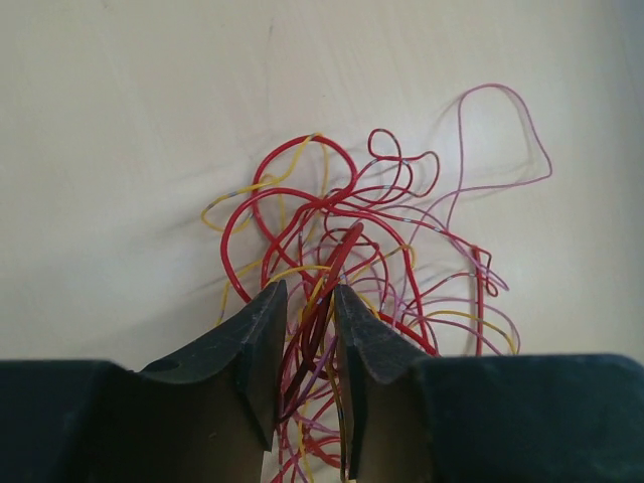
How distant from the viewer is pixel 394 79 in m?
0.212

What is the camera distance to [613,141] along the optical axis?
0.248 meters

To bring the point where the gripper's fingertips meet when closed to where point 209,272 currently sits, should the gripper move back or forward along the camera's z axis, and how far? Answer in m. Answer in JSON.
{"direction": "forward", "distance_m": 0.042}

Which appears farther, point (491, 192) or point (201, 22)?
point (491, 192)

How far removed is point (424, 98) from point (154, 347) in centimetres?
19.0

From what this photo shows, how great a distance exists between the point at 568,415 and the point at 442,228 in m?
0.196

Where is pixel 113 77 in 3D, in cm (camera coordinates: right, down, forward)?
(-9.7, -7.8, 17.9)

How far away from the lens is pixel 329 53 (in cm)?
20.3

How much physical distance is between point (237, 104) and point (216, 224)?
6.0 centimetres

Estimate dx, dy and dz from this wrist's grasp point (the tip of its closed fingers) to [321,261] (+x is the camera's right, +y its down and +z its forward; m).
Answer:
(0.004, -0.009, 0.052)

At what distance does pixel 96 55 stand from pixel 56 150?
0.047 metres

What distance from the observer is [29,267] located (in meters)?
0.173

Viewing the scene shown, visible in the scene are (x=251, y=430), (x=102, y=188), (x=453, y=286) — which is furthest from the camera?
(x=453, y=286)

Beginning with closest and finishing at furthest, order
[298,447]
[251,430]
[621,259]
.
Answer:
[251,430], [298,447], [621,259]

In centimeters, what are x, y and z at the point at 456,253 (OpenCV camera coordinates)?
(7.4, 0.3, 22.3)

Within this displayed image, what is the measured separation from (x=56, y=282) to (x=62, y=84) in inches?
3.49

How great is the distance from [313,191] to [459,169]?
8.6 cm

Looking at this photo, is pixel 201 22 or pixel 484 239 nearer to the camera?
pixel 201 22

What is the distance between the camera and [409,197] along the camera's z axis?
21.5 cm

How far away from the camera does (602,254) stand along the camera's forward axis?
0.813 feet

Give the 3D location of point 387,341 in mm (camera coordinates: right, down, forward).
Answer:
(14, 21, 89)

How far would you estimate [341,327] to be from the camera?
0.344 feet

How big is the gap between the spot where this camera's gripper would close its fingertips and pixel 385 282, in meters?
0.074

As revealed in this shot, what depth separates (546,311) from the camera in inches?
9.39

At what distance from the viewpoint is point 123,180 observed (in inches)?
7.12

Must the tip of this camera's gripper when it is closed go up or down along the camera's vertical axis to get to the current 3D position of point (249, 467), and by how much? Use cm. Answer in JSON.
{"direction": "down", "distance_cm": 3.2}

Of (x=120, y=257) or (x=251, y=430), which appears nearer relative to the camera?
(x=251, y=430)
